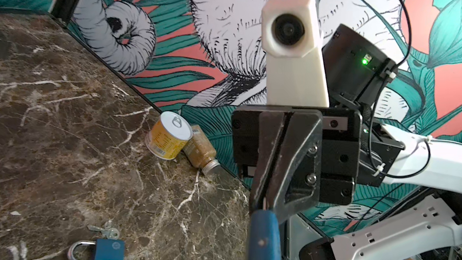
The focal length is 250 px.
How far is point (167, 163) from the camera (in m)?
0.527
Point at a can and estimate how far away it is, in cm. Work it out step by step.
Pixel: (168, 136)
Edge pixels: (154, 153), (182, 117)
Size in pixels = sqrt((182 - 154)**2 + (153 - 117)**2) = 46 px
Actual size ~ 9.1 cm
Distance from the camera = focal length * actual size / size in pixels = 250 * 9.1 / 46 = 49.5 cm
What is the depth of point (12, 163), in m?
0.328
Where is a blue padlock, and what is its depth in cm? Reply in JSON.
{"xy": [109, 253], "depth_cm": 32.4}
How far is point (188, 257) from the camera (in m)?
0.416
